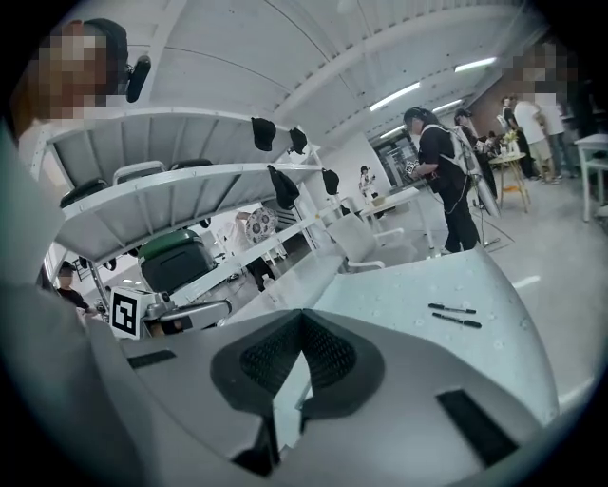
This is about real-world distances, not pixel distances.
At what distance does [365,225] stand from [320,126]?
314.7 centimetres

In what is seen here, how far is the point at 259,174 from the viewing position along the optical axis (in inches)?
34.79

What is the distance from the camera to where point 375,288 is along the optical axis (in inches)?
21.44

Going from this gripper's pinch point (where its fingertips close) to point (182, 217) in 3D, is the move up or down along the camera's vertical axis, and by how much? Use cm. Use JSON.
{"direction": "up", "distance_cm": 20.6}

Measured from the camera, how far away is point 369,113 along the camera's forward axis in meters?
2.748

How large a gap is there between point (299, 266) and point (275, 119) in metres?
2.353

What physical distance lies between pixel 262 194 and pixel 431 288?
4.796 ft

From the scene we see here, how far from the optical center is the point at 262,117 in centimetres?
173.2

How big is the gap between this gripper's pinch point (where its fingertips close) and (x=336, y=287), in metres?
0.639

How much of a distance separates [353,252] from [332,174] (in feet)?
2.604

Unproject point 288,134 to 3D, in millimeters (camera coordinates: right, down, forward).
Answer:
(-160, -1032, 1223)

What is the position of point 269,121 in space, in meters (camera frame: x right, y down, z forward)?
(-0.231, -0.775, 0.770)

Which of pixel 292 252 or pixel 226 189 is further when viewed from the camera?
pixel 292 252

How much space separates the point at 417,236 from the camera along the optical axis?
1.987 metres

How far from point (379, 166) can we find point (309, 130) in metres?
2.707

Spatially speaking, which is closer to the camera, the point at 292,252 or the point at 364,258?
the point at 364,258

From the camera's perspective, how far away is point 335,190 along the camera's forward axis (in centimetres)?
141.1

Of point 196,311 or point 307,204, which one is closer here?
point 196,311

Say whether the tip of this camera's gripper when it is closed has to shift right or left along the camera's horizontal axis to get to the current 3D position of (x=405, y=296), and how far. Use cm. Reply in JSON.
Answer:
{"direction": "right", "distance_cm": 35.7}

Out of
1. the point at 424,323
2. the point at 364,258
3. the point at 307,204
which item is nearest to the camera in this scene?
the point at 424,323

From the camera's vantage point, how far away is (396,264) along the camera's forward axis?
0.995 metres

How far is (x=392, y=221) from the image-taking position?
327.1 centimetres

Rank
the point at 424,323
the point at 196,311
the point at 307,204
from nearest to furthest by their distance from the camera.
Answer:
1. the point at 196,311
2. the point at 424,323
3. the point at 307,204

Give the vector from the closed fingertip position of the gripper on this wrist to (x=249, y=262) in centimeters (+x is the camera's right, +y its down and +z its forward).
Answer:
(-22.1, 3.9, 46.1)

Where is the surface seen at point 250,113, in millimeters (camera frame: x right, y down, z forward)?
(-756, -1755, 1547)

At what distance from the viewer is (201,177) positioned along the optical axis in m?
0.507

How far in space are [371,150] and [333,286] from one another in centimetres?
512.3
